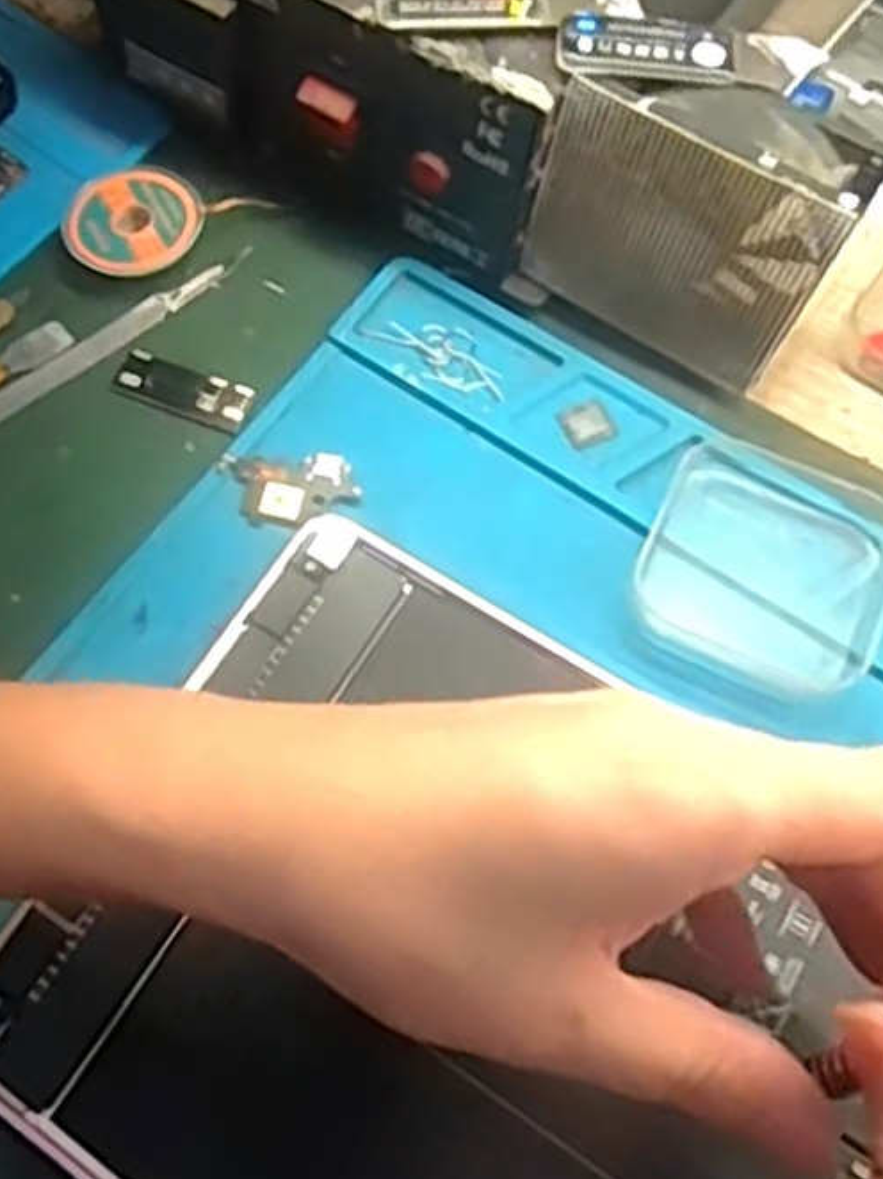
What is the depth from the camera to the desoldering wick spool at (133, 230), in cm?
40.8
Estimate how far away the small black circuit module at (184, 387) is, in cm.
37.9
